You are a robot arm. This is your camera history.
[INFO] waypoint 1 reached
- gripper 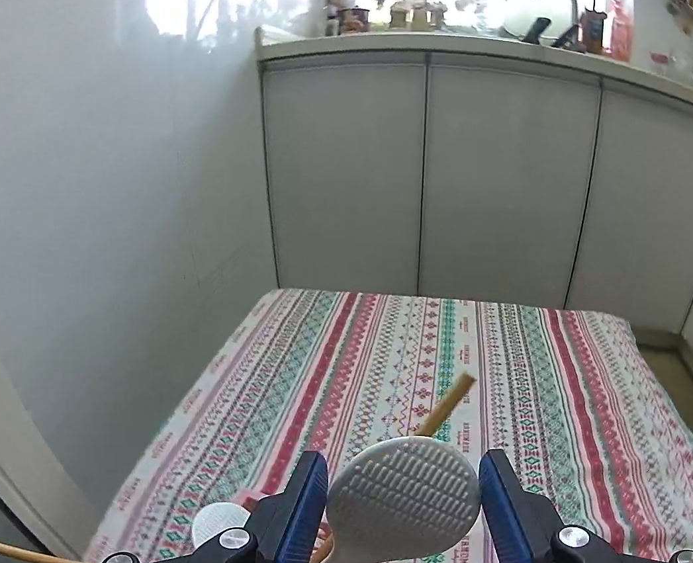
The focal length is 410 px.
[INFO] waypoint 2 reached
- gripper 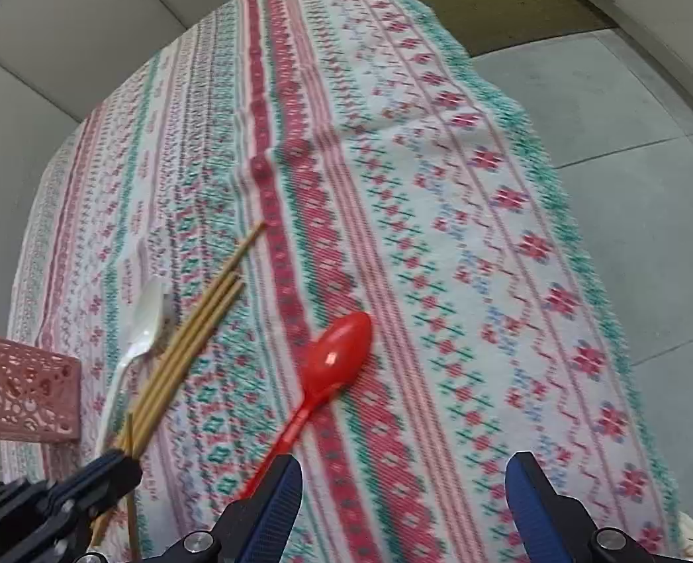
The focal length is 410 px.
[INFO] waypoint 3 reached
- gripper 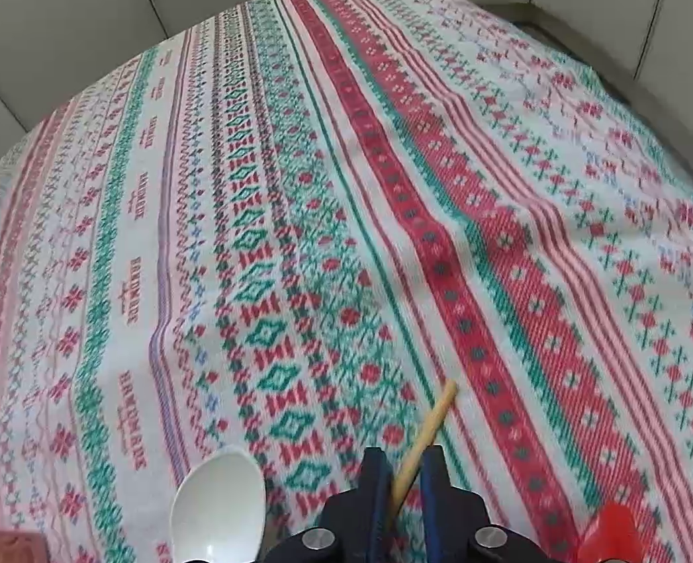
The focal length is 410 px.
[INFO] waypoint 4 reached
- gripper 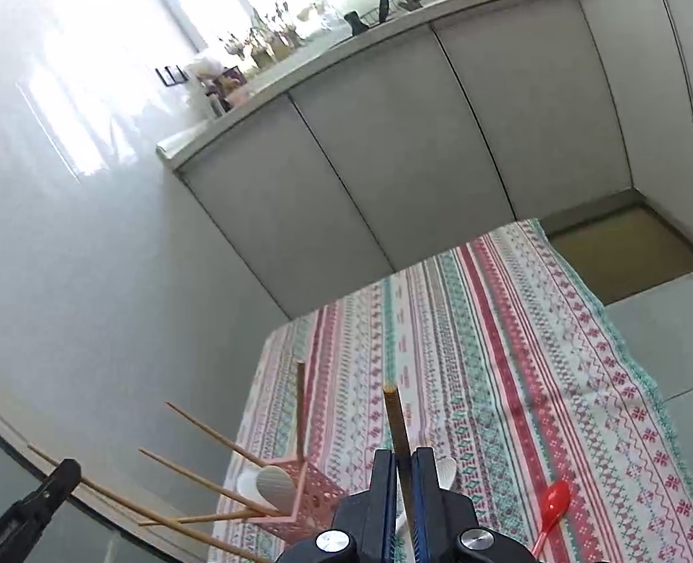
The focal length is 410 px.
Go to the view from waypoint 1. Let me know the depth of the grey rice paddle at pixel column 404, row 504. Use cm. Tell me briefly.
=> Around 10.5 cm.
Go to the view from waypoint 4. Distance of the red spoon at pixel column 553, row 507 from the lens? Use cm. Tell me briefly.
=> Looks like 29.9 cm.
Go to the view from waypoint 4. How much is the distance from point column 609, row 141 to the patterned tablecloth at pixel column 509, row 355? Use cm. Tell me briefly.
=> Roughly 89.3 cm.
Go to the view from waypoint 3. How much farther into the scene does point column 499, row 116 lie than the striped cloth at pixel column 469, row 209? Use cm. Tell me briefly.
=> Estimated 3.3 cm.
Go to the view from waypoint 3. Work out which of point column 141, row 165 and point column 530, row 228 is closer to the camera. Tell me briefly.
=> Point column 530, row 228, by the look of it.
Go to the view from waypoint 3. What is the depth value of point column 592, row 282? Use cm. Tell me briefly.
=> Around 13.3 cm.
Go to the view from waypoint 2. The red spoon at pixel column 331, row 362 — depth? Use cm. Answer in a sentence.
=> It's 18.8 cm away.
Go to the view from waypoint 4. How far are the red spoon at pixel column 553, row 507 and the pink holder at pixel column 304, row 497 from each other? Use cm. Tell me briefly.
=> 24.5 cm
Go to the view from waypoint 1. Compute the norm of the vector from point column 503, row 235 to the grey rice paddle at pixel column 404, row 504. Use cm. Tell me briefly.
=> Roughly 95.2 cm.
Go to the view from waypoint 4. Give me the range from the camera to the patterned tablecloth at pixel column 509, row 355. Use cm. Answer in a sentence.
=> Its depth is about 48.9 cm.
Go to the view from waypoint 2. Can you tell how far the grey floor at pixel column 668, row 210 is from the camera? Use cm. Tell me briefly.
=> Roughly 43.5 cm.
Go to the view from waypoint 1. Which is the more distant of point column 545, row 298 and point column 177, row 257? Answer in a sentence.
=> Point column 545, row 298 is the more distant one.
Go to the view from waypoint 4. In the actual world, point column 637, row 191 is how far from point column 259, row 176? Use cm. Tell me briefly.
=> About 113.6 cm.
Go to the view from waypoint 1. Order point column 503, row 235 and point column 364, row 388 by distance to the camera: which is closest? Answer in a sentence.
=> Pretty sure it's point column 364, row 388.
